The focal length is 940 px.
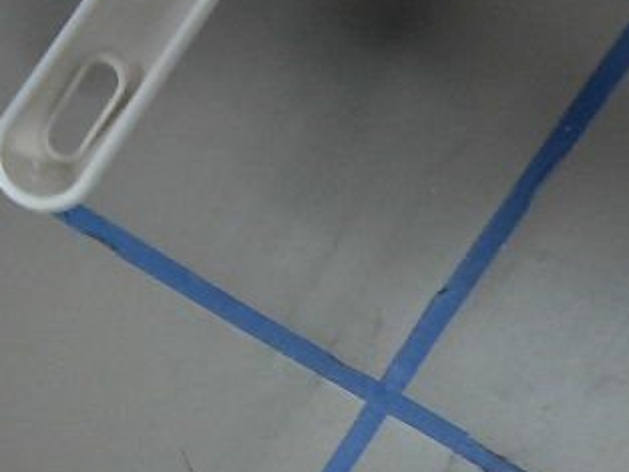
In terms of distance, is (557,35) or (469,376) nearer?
(557,35)

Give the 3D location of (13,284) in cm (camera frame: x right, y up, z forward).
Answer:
(-12.0, -1.9, 36.7)

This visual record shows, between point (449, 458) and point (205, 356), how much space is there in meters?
0.108

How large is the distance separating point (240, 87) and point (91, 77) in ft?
0.264

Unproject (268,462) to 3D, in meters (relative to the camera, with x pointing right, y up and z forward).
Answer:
(-0.019, -0.094, 0.384)

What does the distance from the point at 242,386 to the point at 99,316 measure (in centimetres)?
6.4

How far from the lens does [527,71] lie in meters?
0.348

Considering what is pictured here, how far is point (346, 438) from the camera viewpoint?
15.00 inches

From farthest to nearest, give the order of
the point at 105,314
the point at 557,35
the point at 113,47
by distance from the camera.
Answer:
the point at 105,314
the point at 557,35
the point at 113,47

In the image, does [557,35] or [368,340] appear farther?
[368,340]

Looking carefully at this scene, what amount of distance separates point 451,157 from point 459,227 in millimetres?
27

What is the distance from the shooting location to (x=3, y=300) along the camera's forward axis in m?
0.369

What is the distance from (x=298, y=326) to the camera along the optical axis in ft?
1.215

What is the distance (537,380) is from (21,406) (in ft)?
0.687

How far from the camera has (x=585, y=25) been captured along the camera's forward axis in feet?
1.130

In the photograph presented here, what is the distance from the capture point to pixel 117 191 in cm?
35.9

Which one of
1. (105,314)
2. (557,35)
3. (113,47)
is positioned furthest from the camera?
(105,314)

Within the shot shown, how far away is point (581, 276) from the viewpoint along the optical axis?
365mm

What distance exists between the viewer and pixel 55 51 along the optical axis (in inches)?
10.19

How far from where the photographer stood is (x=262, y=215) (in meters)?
0.361

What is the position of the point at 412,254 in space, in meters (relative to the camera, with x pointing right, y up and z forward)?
(0.038, -0.007, 0.364)

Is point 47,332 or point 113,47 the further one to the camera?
point 47,332

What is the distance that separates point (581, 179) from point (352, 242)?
87mm
